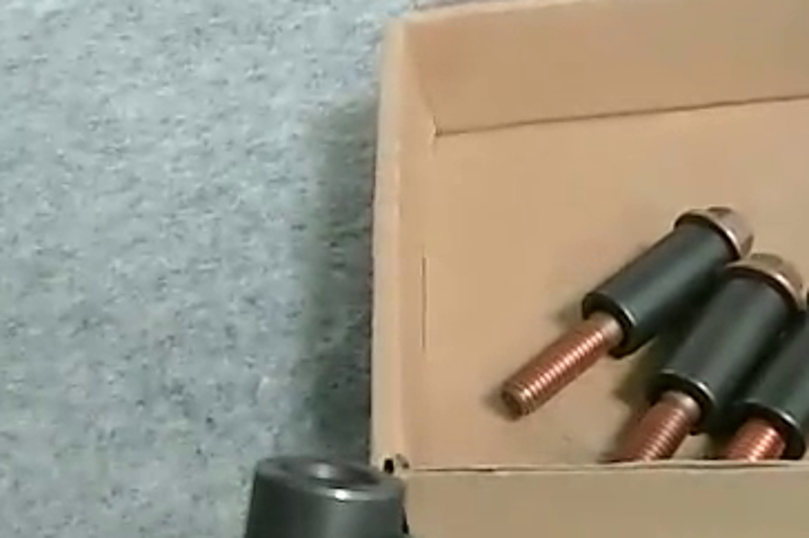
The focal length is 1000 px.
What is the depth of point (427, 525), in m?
0.196
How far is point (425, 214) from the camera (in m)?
0.281
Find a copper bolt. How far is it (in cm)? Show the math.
Position in the image: (585, 343)
Opposite edges: (505, 406), (615, 320)
Apparent size = sqrt((615 - 505)**2 + (406 - 320)**2) = 140 px
True size ~ 3.3 cm
Depth = focal length * true size / apparent size = 1000 * 3.3 / 140 = 23.6 cm
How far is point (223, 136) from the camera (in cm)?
32.4
